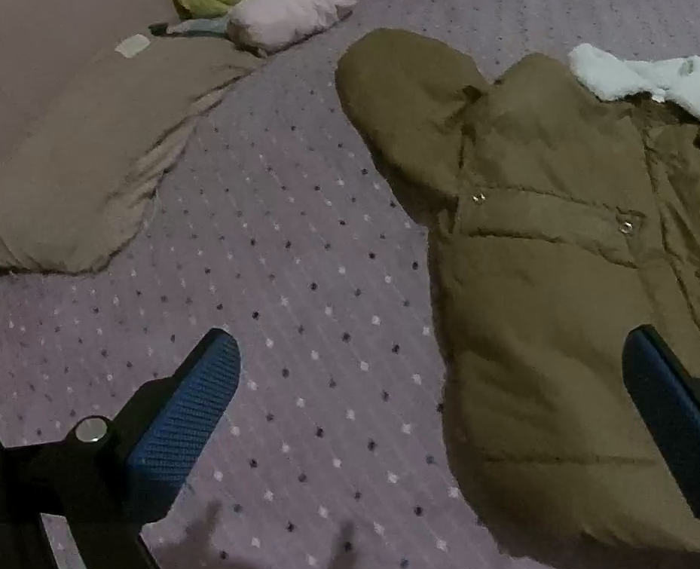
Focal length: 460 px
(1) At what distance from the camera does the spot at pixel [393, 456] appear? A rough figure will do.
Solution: 39 cm.
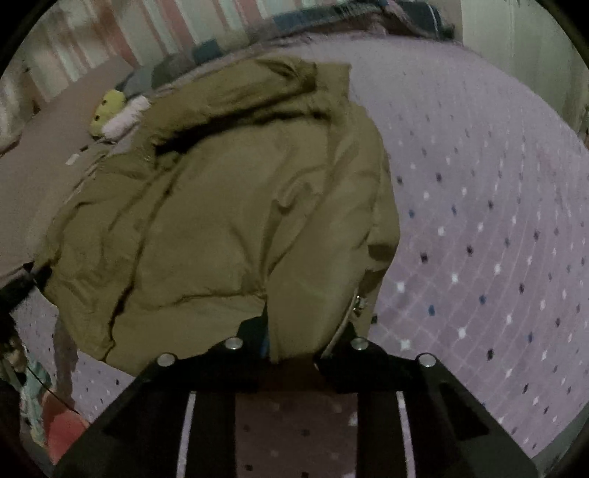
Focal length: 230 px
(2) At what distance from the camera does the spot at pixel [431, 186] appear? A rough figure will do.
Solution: 22 cm.
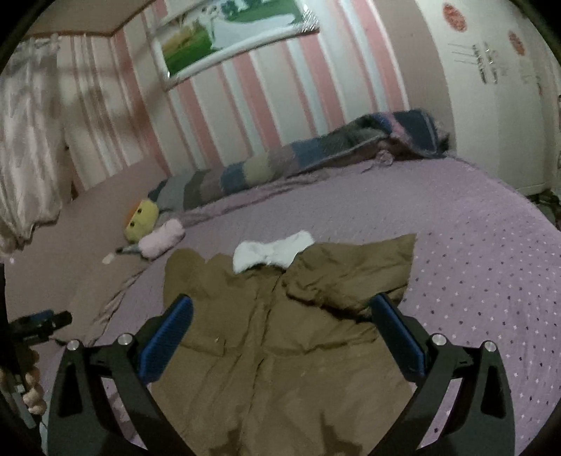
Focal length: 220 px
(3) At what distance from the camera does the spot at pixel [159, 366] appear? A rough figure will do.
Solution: 7 cm.
